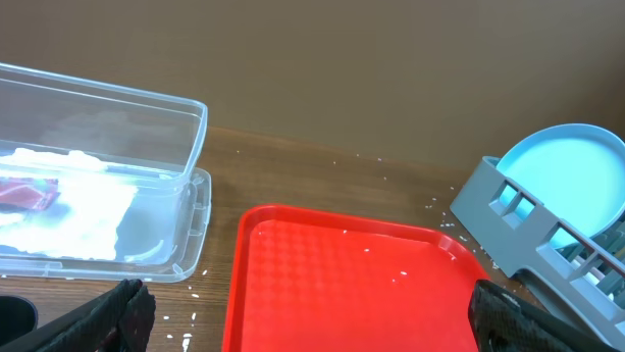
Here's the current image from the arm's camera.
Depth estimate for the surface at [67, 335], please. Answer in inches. Roughly 2.5in
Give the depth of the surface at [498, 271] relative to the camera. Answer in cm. Roughly 43.3cm
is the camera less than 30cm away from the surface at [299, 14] Nope
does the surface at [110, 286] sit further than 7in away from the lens Yep
